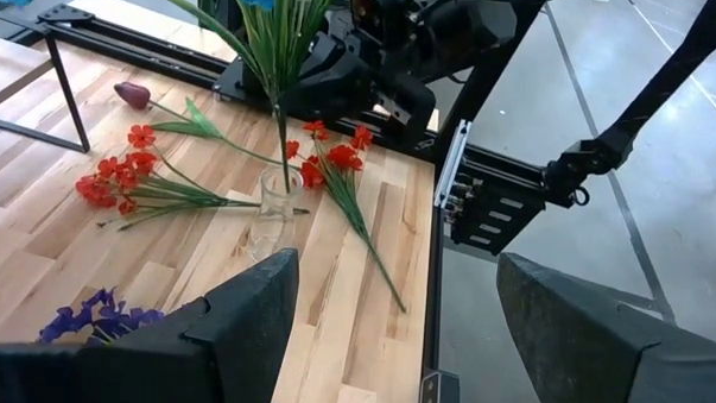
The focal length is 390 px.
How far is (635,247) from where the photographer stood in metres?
2.103

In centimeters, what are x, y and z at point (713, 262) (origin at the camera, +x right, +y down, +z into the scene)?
(211.7, 36.1, 219.9)

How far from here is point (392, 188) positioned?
661 millimetres

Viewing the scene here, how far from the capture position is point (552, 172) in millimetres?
732

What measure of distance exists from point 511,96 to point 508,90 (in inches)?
3.30

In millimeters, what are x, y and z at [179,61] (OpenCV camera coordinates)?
(-328, -259, 718)

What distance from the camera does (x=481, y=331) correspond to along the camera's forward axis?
1.505m

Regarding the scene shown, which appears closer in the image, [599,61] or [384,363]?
[384,363]

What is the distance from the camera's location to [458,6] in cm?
33.8

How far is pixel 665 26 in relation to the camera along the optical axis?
431.8 centimetres

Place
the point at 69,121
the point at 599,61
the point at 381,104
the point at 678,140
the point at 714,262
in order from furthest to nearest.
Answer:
the point at 599,61, the point at 678,140, the point at 714,262, the point at 69,121, the point at 381,104

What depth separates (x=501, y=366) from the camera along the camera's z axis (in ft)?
4.681

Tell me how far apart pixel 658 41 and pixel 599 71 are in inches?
73.53

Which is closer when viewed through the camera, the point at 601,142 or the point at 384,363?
the point at 384,363

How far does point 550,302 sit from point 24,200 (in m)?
0.604

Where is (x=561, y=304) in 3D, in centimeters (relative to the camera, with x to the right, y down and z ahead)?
(4.3, 2.2, 7.9)

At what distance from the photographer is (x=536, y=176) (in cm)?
75.9

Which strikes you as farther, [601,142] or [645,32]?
[645,32]

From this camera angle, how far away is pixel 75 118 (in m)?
0.507

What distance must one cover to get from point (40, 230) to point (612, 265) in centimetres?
229.3

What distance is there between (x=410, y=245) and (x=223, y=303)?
53.2 centimetres

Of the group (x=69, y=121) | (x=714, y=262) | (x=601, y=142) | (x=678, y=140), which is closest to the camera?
(x=69, y=121)

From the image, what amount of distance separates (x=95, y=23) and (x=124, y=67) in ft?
0.382
